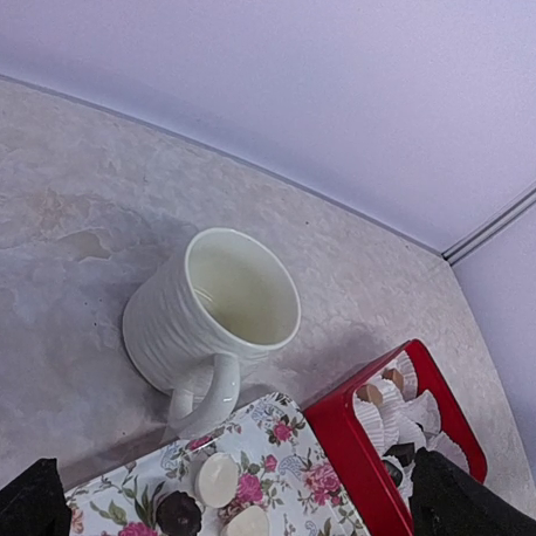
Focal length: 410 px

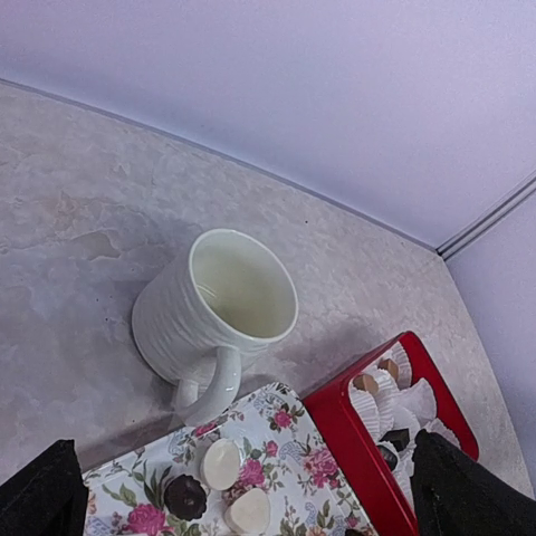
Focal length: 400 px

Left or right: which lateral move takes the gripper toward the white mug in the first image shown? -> left
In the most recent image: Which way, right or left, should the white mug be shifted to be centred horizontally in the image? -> right
